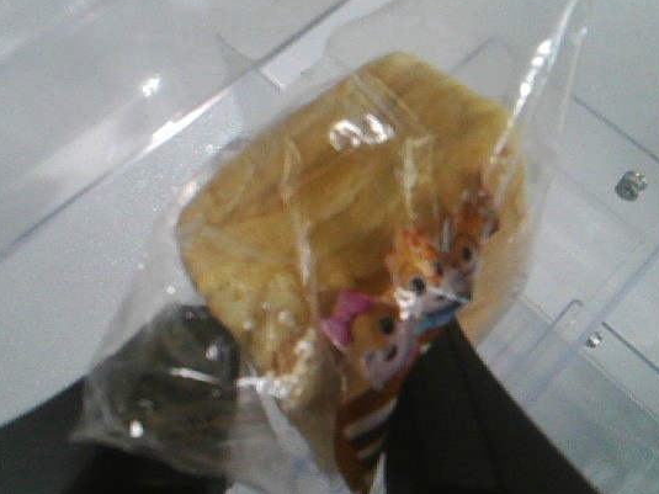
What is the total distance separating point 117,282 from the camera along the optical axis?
0.952ft

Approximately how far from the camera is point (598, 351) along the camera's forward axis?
0.287 meters

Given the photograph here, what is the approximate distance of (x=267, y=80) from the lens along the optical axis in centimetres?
33.7

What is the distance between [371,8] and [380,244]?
30.5 cm

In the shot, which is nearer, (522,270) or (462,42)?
(522,270)

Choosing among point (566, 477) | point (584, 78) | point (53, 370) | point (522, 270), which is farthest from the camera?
point (584, 78)

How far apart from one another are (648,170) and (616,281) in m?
0.068

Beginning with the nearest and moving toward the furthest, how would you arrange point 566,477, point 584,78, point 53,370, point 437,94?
point 566,477 < point 437,94 < point 53,370 < point 584,78

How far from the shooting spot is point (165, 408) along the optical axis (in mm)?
82

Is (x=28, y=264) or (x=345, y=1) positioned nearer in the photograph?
(x=28, y=264)

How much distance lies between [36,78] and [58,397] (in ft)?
0.987

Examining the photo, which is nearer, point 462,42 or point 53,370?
point 53,370

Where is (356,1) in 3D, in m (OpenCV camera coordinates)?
(0.016, -0.149, 0.362)

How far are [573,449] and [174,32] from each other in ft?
0.980

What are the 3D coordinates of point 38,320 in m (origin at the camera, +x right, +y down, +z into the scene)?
(-0.136, 0.034, 0.282)

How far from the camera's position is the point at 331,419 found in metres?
0.087

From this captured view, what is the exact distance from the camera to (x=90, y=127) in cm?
32.1

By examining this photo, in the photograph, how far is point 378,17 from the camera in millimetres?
358

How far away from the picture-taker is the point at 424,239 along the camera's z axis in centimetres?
9.3

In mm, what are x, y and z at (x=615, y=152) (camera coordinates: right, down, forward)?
(153, -51, 328)

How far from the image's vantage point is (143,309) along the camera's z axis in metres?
0.285

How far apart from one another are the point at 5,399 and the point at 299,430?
0.764 ft

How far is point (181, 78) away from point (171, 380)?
282 millimetres
